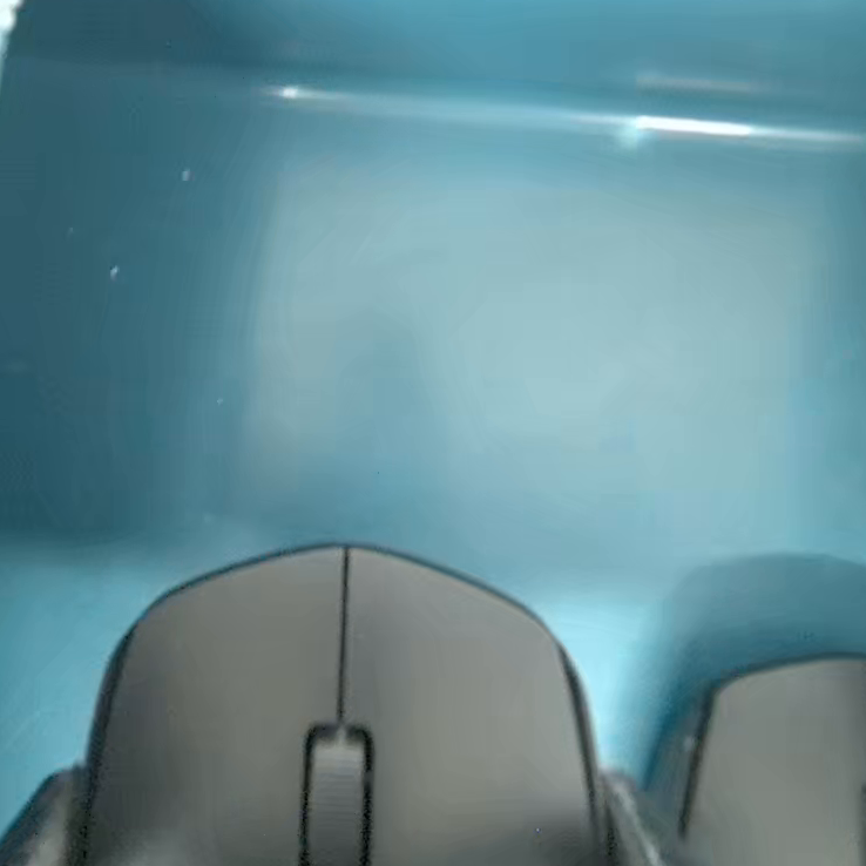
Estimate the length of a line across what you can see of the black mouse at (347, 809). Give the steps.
True size ≈ 4.8 cm
Opposite edges: (86, 809), (600, 809)
Size in the image = 600 - 86 = 514 px
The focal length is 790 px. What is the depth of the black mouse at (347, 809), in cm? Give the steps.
Depth = focal length × true size / size in the image = 790 × 4.8 / 514 = 7.4 cm
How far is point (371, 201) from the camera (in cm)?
15.0
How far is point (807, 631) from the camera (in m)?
0.142
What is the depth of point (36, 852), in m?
0.069
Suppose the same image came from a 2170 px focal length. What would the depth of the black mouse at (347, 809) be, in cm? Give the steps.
Depth = focal length × true size / size in the image = 2170 × 4.8 / 514 = 20.3 cm
